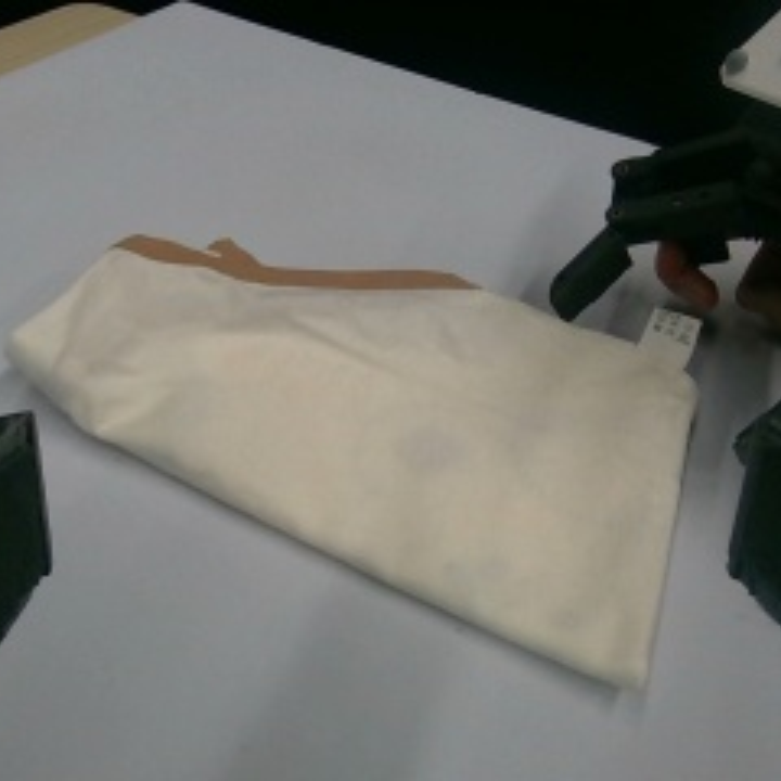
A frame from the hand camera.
What's the physical length of the whole folded cloth located at x=366, y=424? Use a full sentence.

The actual length of the whole folded cloth located at x=366, y=424 is close to 22.8 cm.

